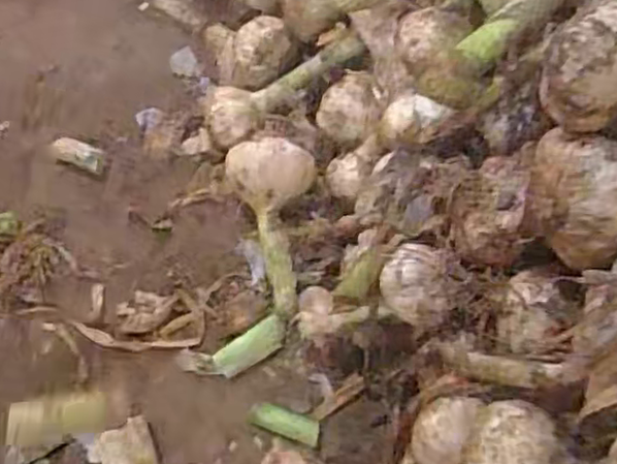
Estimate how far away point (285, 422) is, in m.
0.380
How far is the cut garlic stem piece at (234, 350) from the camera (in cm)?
40.2
